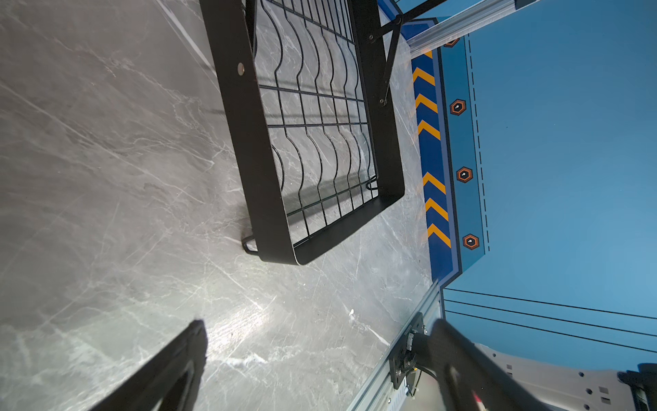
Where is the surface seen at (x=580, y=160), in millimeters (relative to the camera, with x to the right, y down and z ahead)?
(644, -95, 567)

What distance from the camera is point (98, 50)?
15.9 cm

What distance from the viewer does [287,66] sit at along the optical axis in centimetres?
29.2

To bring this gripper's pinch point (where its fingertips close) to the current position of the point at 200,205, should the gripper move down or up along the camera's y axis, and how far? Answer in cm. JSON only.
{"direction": "up", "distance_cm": 4.8}

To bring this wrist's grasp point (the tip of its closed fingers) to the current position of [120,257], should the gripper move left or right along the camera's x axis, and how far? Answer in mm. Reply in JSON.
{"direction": "left", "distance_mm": 139}

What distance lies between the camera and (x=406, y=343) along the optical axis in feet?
1.72

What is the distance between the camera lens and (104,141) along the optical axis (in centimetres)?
15.9

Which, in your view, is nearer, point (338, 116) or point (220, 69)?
point (220, 69)

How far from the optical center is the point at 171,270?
18.5cm

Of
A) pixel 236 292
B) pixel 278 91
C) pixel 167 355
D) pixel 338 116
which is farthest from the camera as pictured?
pixel 338 116

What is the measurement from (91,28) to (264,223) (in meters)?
0.17

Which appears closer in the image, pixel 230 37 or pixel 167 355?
pixel 167 355

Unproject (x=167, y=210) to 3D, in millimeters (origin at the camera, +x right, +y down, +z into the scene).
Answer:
(-123, 7, 185)

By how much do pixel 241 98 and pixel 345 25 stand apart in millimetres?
295

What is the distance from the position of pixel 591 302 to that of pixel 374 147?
0.69 m

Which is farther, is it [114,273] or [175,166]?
[175,166]

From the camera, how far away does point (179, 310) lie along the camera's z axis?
0.19 m

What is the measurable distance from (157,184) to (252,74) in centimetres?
10.9

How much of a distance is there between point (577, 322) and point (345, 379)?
672mm

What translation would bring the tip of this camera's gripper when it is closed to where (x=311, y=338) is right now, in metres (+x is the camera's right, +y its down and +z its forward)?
(-0.011, 0.116, 0.206)

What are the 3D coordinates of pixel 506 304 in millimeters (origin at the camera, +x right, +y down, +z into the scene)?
(550, 285, 679)

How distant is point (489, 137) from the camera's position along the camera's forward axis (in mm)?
669

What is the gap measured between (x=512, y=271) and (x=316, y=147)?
70.8 cm

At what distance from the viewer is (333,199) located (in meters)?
0.35

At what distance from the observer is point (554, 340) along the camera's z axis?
2.038ft

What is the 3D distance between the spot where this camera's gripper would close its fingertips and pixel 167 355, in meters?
0.05

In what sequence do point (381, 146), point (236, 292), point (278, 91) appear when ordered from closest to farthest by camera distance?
1. point (236, 292)
2. point (278, 91)
3. point (381, 146)
